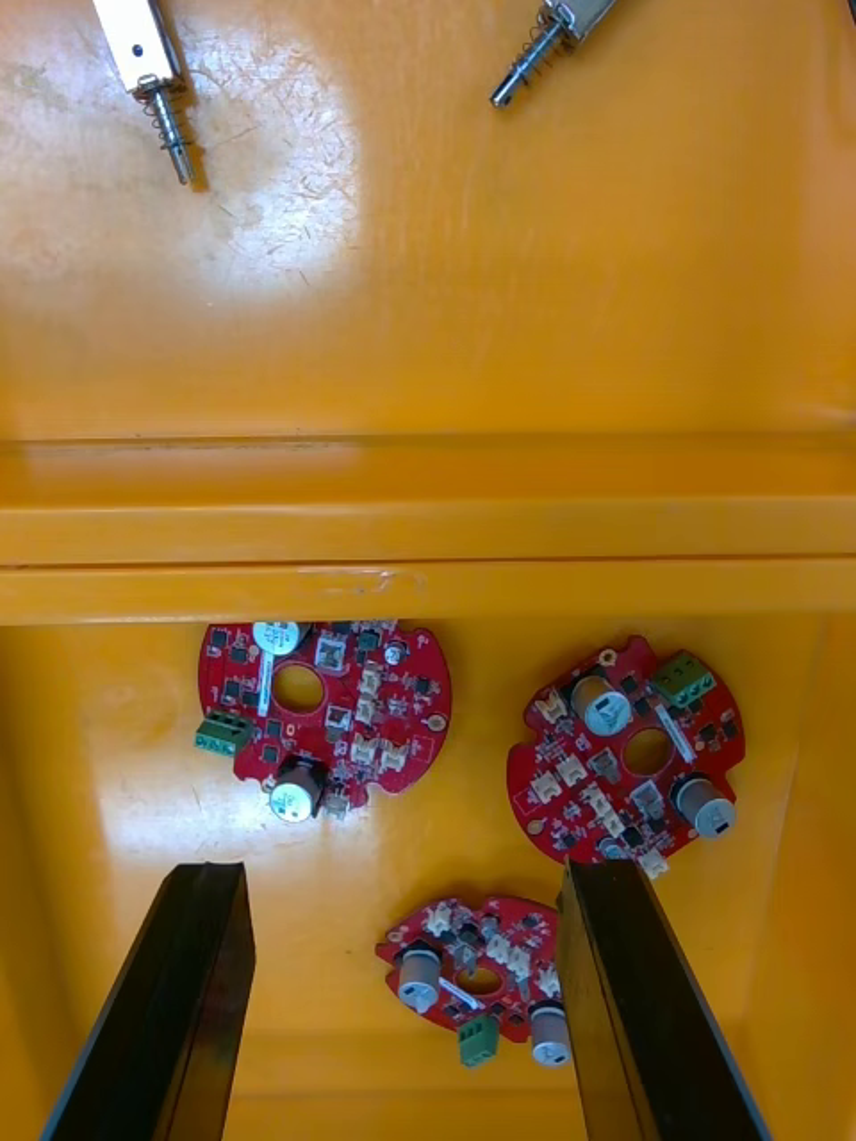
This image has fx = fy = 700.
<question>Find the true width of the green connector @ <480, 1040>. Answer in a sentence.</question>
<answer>It's about 17 mm across.</answer>
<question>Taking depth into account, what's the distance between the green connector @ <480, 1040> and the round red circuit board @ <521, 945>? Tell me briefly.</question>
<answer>Somewhere around 53 mm.</answer>
